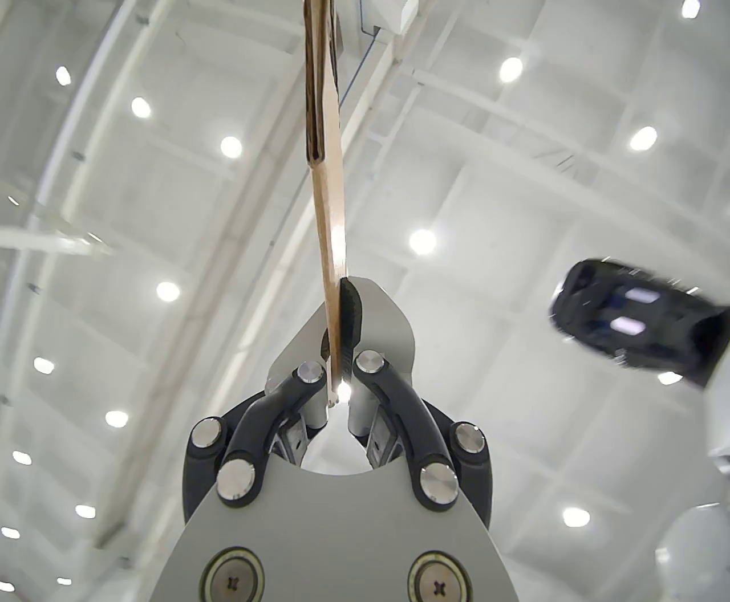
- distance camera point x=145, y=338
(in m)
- About 3.168 m.
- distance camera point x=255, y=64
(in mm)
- About 2772 mm.
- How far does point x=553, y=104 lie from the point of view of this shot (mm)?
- About 2423 mm.
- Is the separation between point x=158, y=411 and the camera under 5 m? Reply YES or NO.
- YES.
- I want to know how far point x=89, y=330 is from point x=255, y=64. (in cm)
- About 364.5 cm.
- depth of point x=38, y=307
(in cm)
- About 331.7 cm.
